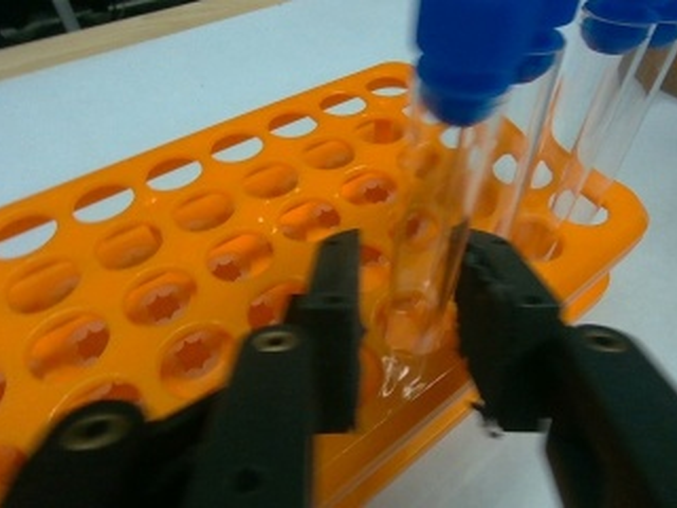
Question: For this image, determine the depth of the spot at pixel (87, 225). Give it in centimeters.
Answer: 13.8 cm

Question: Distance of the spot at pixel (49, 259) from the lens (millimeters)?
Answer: 130 mm

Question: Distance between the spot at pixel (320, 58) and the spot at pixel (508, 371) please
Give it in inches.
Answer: 10.8 in

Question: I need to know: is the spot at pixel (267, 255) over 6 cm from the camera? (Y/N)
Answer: Y

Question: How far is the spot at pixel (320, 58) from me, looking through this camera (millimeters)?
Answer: 301 mm

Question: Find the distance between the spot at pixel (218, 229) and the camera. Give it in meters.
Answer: 0.134 m

